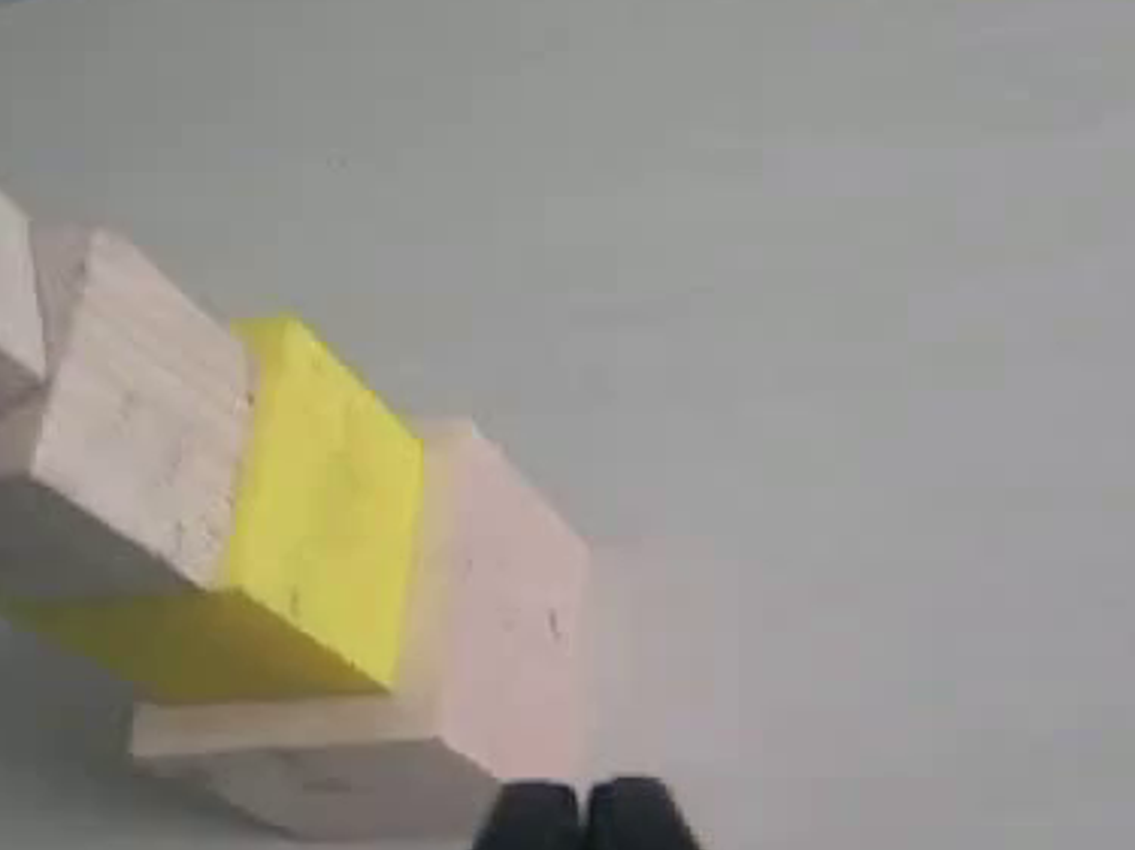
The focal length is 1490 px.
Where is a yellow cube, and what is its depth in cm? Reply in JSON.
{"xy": [304, 618], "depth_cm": 29.3}
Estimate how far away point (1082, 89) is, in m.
0.418
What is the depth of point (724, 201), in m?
0.451
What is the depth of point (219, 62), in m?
0.581
